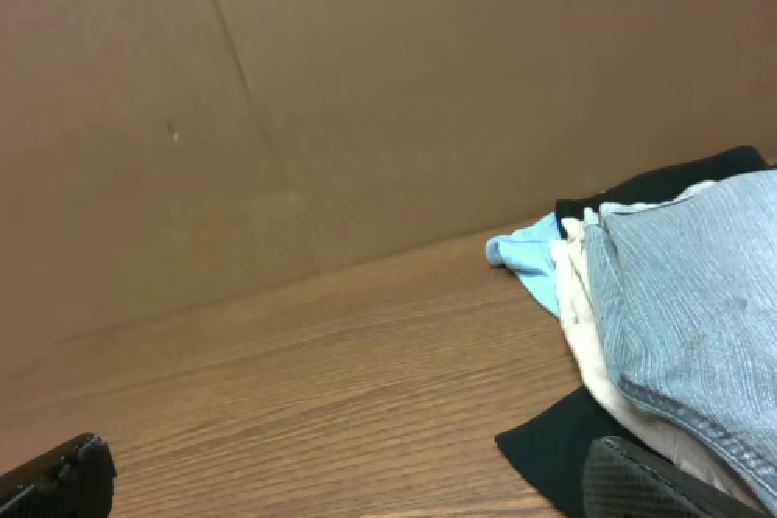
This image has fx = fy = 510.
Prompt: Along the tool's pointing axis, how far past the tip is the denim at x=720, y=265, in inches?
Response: 8.5 inches.

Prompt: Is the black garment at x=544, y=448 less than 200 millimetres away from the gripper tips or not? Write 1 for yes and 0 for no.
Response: 0

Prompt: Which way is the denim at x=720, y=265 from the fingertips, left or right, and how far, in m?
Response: Right 0.229 metres.

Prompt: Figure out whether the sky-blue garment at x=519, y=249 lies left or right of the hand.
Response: Right.

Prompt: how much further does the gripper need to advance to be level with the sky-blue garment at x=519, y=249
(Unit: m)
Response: 0.394 metres.

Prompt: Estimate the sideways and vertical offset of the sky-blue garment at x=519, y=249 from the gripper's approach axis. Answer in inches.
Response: Right 6.6 inches, down 4.3 inches.

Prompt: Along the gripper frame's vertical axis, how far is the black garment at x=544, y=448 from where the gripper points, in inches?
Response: Down 5.9 inches.

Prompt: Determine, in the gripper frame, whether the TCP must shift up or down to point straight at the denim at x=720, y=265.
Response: Down.

